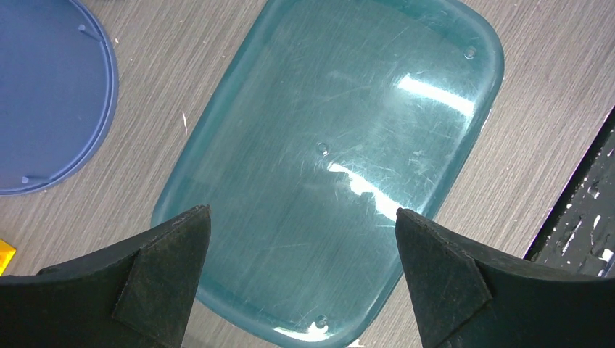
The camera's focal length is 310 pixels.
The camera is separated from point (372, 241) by 23.8 cm.
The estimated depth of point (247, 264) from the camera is 25.1 cm.
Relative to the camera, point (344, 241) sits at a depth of 23.9 cm.
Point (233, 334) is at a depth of 32.8 cm.
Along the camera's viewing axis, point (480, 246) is 9.4 cm out.
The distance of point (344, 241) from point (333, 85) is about 12.0 cm.
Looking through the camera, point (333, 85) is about 24.3 cm away.
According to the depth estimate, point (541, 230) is 31.4 cm from the camera.
